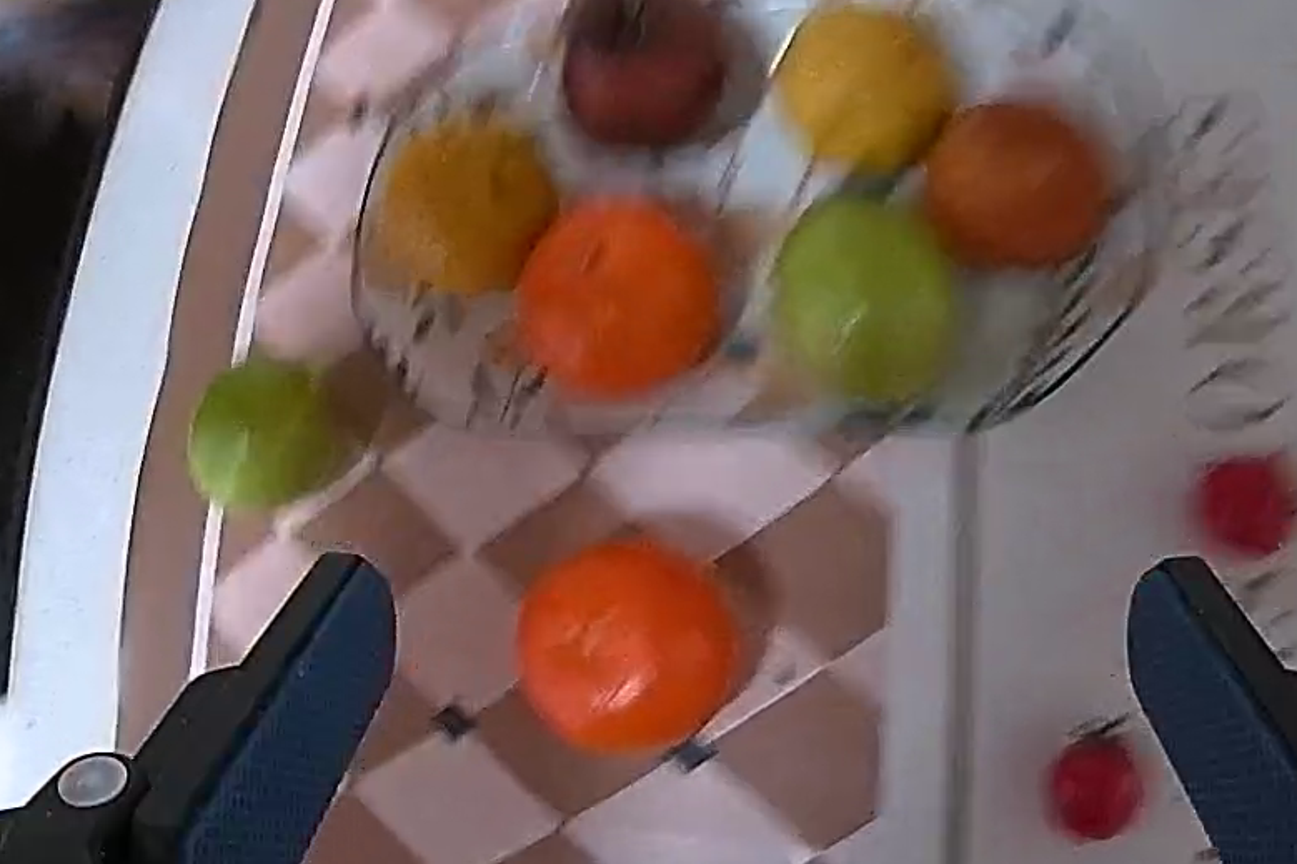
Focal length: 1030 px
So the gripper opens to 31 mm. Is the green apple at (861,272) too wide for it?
yes
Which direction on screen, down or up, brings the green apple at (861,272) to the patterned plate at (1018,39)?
up
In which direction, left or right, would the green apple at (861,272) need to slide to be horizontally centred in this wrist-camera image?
left
